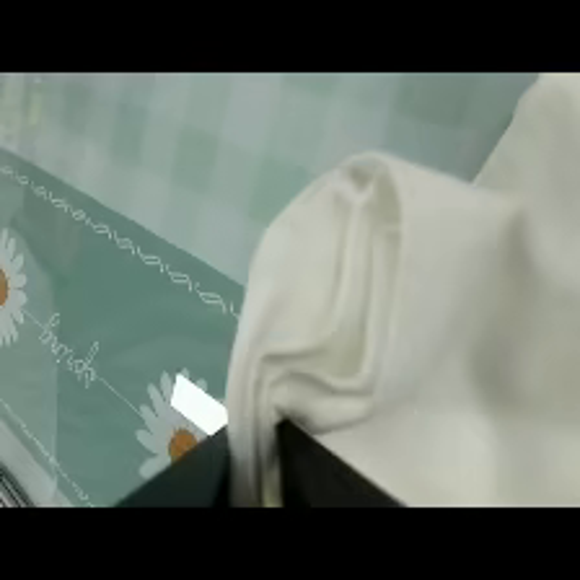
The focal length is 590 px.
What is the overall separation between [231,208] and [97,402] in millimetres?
242

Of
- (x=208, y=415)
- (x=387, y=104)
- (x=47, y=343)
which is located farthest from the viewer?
(x=47, y=343)

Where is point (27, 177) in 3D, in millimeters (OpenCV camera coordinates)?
(-220, -142, 582)

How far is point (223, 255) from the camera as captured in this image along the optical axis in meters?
0.39

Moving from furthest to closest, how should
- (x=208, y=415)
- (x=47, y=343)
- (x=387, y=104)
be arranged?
(x=47, y=343), (x=208, y=415), (x=387, y=104)

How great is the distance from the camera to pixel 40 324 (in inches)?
23.40

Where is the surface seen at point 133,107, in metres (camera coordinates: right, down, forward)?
(-0.090, -0.163, 0.451)

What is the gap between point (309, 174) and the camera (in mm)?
338

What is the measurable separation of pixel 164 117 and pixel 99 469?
1.019 feet

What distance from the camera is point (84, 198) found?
51.3 cm

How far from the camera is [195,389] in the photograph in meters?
0.43

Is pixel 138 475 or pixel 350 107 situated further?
pixel 138 475

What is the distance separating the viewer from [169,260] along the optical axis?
436 millimetres

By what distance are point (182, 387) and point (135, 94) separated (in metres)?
0.22

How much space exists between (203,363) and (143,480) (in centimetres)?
13.3

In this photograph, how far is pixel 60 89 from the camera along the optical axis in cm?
52.4

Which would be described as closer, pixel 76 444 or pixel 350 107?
pixel 350 107

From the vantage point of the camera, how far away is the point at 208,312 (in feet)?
1.35

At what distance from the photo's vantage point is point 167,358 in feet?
1.48

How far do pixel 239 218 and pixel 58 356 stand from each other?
282mm

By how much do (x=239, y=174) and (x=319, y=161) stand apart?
0.212 ft

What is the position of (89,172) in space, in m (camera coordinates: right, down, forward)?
(-0.138, -0.127, 0.503)

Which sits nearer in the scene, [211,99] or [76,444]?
[211,99]
